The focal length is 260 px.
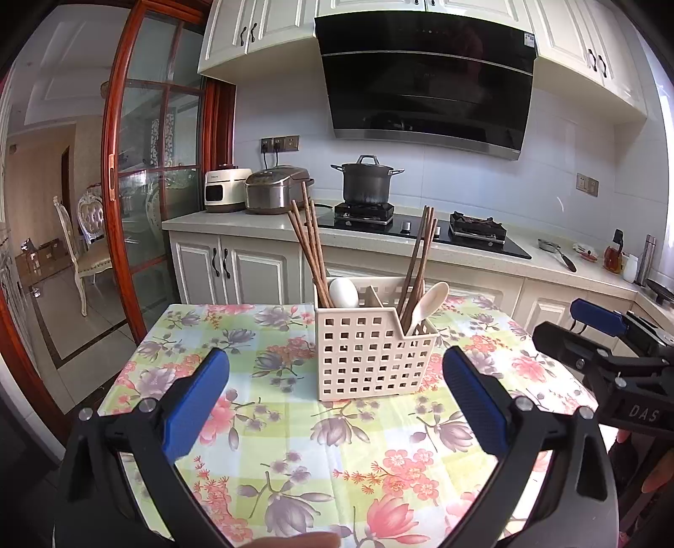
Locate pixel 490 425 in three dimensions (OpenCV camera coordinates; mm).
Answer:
(52, 50, 66)

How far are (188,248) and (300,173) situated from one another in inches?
25.01

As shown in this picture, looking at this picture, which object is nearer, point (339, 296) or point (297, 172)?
point (339, 296)

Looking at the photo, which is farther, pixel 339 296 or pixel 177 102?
pixel 177 102

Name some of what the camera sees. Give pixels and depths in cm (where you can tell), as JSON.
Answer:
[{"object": "gas stove", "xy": [394, 225]}, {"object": "black range hood", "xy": [426, 80], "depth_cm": 79.9}, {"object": "rice cooker", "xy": [276, 189], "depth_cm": 107.2}, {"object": "pot", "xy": [365, 179], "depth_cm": 93.5}, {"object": "caddy", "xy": [371, 358], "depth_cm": 29.7}]

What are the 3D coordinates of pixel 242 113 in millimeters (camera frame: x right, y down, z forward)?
(-593, -1045, 1341)

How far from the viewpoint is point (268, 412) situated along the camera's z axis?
29.7cm

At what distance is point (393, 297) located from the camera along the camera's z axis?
353 mm

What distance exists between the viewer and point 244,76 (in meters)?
1.149

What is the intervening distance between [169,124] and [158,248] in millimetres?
733

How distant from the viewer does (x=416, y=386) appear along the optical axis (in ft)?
1.078

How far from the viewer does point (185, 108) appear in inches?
44.42

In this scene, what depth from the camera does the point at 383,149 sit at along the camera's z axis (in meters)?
1.190

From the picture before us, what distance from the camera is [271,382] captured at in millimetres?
348

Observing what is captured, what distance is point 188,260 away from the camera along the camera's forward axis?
110.6 cm

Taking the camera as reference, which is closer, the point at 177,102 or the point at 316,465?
the point at 316,465

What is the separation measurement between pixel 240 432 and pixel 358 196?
892 mm

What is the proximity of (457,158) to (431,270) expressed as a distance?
0.723 meters
